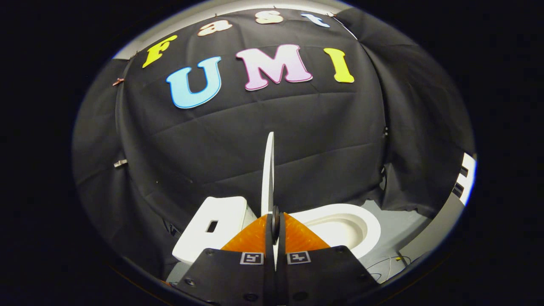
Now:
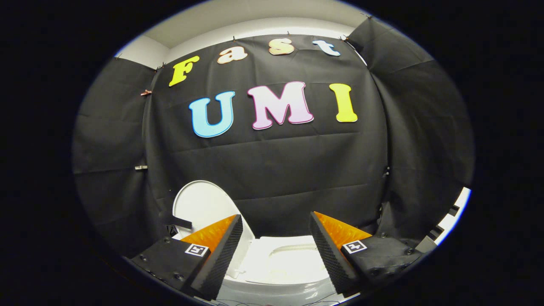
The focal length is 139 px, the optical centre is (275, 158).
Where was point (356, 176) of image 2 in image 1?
[359, 136]
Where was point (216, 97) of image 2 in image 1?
[199, 64]
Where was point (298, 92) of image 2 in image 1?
[293, 53]
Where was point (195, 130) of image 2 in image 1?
[176, 103]
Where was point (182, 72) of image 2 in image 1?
[157, 51]
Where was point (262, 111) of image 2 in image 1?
[255, 71]
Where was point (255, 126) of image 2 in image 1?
[248, 86]
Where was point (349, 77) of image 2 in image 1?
[341, 44]
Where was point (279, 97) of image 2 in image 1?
[272, 57]
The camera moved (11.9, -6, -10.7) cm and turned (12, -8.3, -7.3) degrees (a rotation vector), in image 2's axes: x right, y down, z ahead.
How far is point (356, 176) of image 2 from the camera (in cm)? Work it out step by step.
Match in image 1: (359, 136)
Lens distortion: too large to triangulate
Depth by eye ≈ 79.5 cm
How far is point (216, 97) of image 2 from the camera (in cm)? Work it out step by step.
Match in image 1: (199, 64)
Lens distortion: too large to triangulate
Depth by eye ≈ 76.8 cm
